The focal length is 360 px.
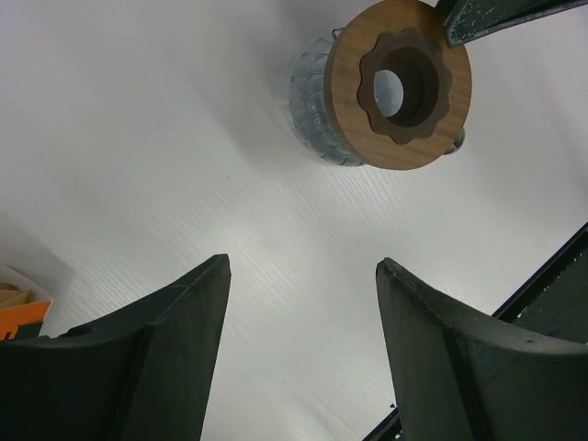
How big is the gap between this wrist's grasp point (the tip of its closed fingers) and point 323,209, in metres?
0.184

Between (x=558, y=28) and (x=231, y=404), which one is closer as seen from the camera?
(x=231, y=404)

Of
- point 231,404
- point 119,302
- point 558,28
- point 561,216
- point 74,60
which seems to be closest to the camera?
point 74,60

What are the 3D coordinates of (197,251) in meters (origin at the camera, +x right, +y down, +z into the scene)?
(-0.086, 0.025, 0.303)

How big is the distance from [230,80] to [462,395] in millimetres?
276

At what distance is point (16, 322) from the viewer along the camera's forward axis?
9.15 inches

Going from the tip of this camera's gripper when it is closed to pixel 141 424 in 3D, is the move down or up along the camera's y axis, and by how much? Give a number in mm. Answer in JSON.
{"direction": "down", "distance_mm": 24}

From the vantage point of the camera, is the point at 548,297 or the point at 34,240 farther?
the point at 548,297

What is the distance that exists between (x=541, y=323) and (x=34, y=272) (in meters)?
0.533

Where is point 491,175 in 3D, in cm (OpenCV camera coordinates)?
(20.6, -4.8, 37.9)

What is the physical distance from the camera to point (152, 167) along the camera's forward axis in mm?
281

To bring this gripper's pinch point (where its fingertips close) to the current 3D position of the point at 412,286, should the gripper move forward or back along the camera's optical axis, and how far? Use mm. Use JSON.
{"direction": "back", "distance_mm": 40}

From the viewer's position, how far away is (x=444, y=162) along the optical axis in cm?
35.9

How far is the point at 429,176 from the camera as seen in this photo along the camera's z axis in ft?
1.170

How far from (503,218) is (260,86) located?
29.6cm

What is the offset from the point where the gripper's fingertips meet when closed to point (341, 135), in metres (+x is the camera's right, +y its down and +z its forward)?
(0.025, -0.071, 0.067)

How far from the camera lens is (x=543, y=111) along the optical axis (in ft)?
1.261

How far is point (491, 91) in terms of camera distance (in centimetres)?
36.1

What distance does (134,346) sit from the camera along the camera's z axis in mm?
69

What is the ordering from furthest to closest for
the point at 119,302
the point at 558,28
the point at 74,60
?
the point at 558,28 > the point at 119,302 > the point at 74,60

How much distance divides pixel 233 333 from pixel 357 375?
14.3 centimetres

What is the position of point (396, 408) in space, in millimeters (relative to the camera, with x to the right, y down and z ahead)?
(110, 210, 399)

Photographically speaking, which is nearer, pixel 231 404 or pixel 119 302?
pixel 119 302

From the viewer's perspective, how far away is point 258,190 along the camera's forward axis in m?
0.309

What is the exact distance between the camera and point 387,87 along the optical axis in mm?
237

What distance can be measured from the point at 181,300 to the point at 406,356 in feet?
0.219

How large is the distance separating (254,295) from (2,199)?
20.4cm
